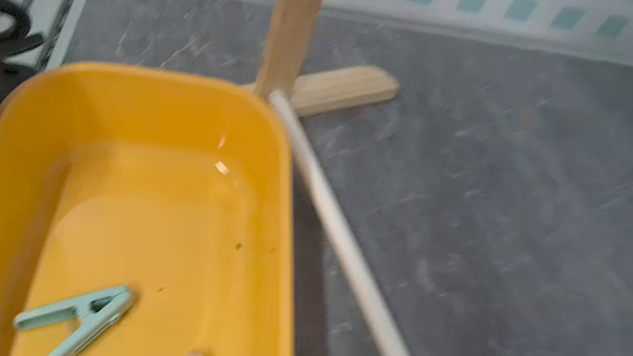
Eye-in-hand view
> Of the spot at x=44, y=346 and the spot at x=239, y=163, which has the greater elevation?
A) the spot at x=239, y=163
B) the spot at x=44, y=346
A)
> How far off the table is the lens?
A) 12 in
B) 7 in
A)
